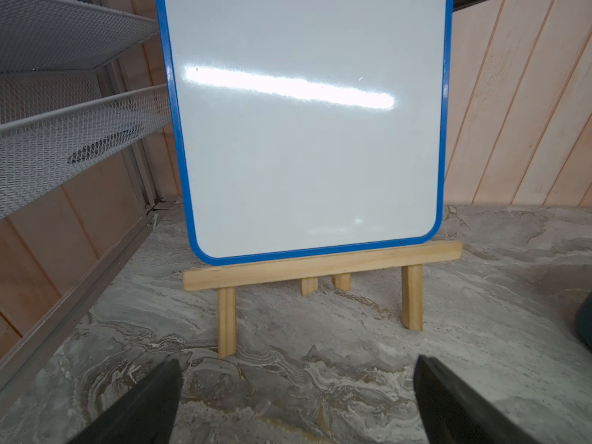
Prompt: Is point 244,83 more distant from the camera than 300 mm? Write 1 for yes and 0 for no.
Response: 0

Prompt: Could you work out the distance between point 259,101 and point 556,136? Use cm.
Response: Close to 52.4 cm.

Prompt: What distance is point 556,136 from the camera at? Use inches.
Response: I'd estimate 16.2 in.

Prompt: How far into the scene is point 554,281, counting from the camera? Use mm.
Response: I'd say 285 mm.

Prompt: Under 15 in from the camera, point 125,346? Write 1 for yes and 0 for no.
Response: 1

